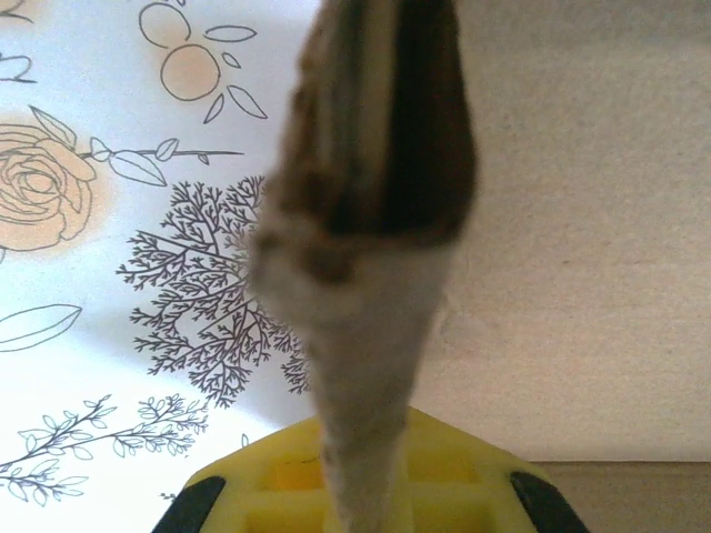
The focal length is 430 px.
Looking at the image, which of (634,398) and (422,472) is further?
(634,398)

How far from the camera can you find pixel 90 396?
0.103 metres

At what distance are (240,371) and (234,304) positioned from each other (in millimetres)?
19

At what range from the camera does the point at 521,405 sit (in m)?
0.133

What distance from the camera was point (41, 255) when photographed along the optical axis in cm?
9.3

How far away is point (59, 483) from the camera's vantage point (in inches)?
4.13

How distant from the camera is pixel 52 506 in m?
0.106

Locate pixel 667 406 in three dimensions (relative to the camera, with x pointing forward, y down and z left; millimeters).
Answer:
(141, 46, -101)

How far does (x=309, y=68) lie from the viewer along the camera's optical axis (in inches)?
4.06

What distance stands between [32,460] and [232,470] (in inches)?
2.75

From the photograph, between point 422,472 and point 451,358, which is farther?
point 451,358

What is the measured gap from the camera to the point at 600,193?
0.115 meters

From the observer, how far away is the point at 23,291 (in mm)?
93

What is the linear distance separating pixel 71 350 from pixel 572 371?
13.6 centimetres

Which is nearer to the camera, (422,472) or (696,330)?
(422,472)

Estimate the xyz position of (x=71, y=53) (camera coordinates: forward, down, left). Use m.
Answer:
(0.087, -0.043, 0.058)

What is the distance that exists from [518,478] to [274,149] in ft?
0.280
